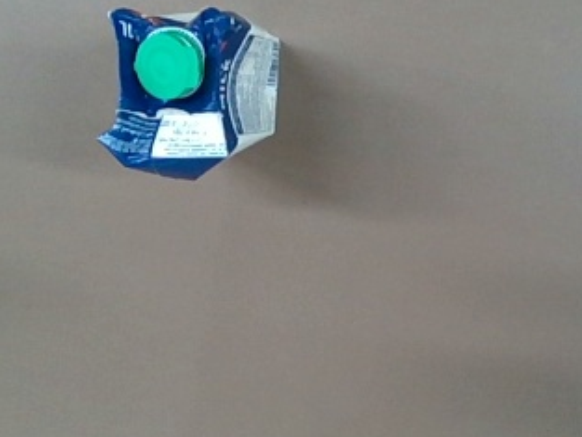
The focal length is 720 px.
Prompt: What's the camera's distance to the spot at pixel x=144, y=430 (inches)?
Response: 23.4 in

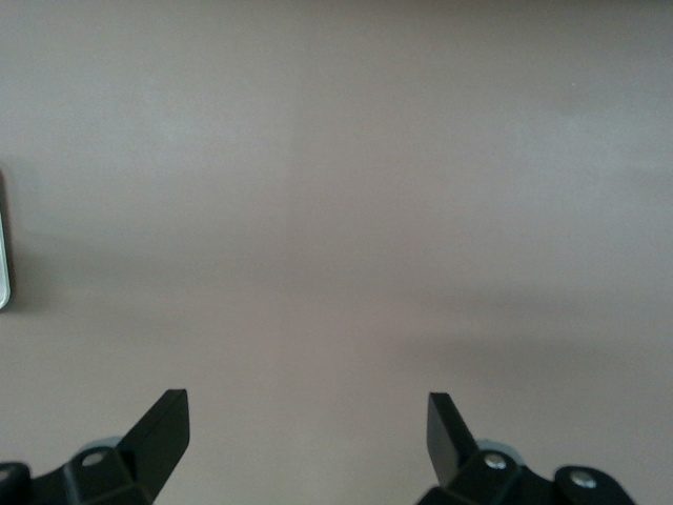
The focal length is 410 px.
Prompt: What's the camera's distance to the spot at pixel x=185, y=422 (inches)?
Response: 6.0 in

